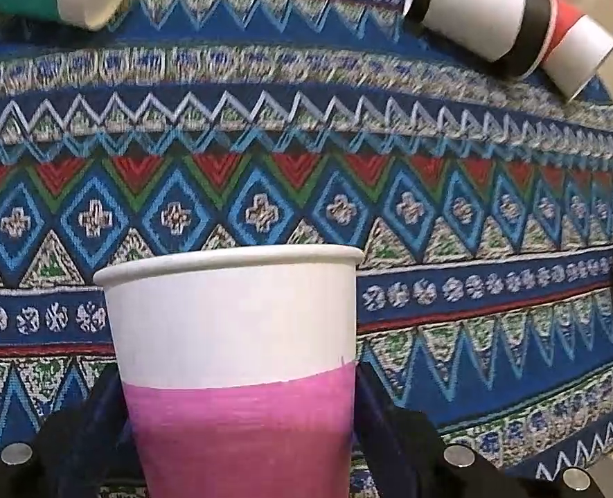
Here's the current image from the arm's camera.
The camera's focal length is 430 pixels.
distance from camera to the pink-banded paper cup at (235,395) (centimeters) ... 8.2
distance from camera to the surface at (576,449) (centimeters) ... 19.7
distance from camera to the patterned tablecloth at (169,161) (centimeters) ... 18.1
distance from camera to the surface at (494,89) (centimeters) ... 26.6
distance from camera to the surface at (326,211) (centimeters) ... 19.5
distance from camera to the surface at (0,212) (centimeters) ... 15.0
